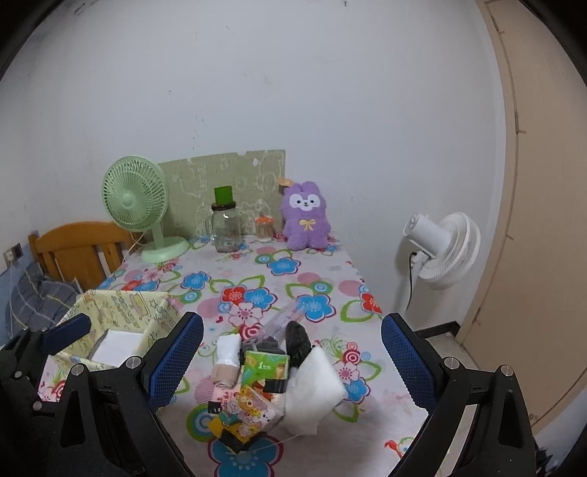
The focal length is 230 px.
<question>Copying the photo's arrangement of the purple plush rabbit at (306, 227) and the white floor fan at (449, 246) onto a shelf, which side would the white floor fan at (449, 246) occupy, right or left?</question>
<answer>right</answer>
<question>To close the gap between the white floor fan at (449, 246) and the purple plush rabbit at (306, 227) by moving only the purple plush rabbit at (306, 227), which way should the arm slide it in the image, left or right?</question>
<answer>right</answer>
